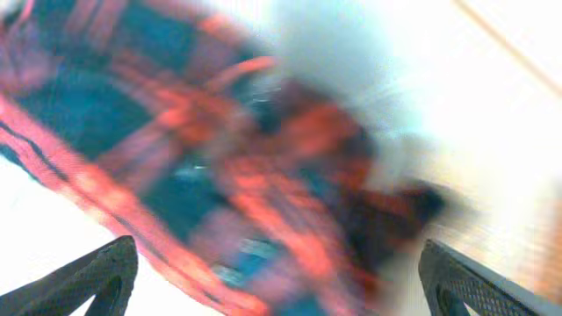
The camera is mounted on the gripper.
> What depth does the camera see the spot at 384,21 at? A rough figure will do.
0.32 metres.
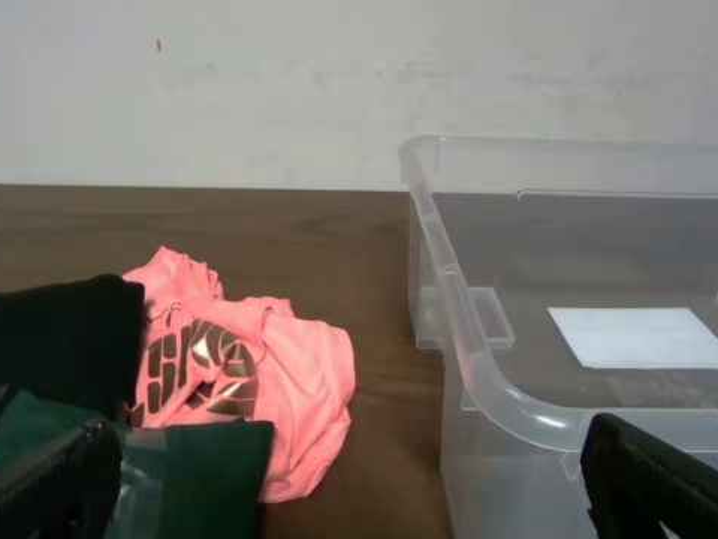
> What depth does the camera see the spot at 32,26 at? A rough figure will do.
0.51 metres.
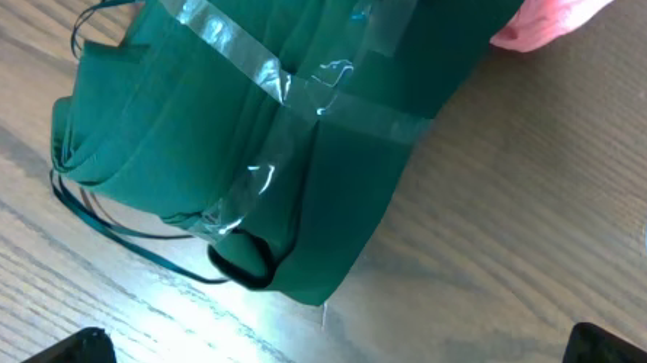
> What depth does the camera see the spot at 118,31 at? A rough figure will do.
0.23 metres.
